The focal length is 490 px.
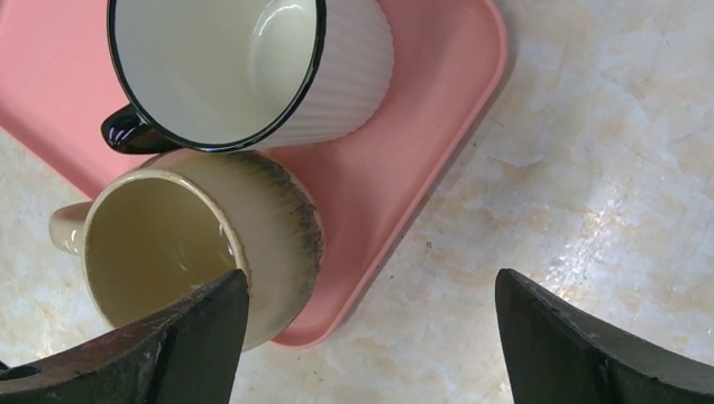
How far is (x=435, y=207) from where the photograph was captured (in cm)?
25.6

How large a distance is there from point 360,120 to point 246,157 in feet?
0.20

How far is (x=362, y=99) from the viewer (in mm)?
223

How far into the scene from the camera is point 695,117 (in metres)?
0.21

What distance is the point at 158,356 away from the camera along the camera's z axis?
87 mm

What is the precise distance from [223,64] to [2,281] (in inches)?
10.58

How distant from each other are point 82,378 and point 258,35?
237 millimetres

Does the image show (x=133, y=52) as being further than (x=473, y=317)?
No

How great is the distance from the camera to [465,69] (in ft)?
0.79

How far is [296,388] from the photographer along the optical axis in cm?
30.1

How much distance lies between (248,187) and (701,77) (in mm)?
204

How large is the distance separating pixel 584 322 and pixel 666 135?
0.16 metres

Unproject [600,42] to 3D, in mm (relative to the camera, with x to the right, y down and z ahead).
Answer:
(112, -74, 218)

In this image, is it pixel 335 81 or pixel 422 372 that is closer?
pixel 335 81

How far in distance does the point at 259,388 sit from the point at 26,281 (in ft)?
0.66

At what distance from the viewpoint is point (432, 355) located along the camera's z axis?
26.8 cm

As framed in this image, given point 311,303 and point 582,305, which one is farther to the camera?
point 311,303

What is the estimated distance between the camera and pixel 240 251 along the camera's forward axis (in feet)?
0.63

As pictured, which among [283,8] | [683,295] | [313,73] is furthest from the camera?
[283,8]

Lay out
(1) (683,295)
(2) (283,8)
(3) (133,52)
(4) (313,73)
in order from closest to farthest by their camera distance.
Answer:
(4) (313,73), (3) (133,52), (1) (683,295), (2) (283,8)

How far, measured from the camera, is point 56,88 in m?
0.33

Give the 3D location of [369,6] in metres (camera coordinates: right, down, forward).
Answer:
(0.006, -0.088, 0.221)

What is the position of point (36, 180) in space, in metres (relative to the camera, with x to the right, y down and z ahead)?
(-0.223, -0.015, 0.350)
